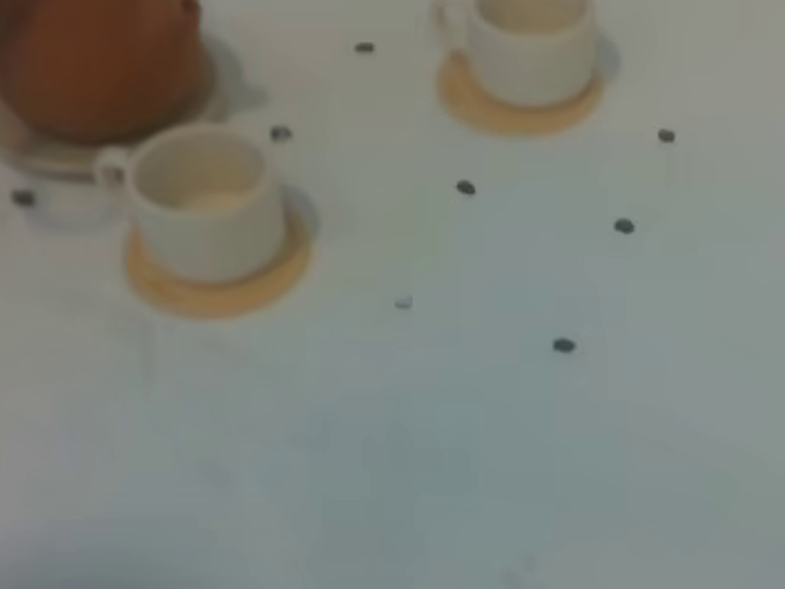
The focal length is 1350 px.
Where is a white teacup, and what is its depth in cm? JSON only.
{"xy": [204, 190], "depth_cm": 53.6}
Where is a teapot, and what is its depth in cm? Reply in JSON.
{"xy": [85, 43], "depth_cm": 52.5}
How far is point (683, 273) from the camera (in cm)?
52.9
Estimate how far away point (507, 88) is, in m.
0.58
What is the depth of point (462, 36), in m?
0.60
